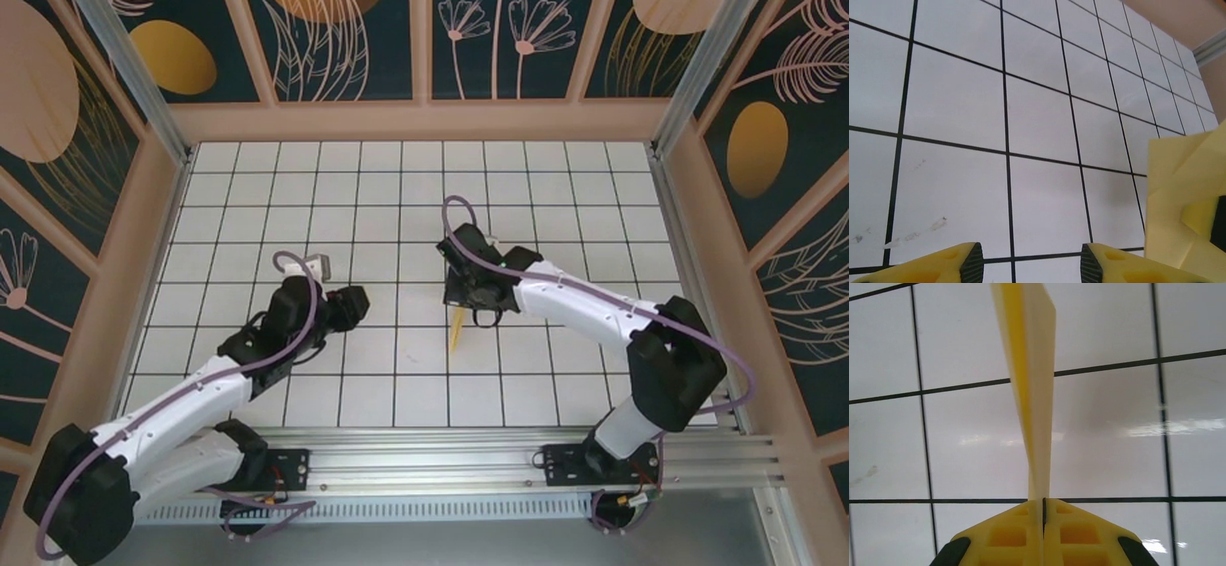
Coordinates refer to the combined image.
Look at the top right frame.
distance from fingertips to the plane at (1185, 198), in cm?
19.3

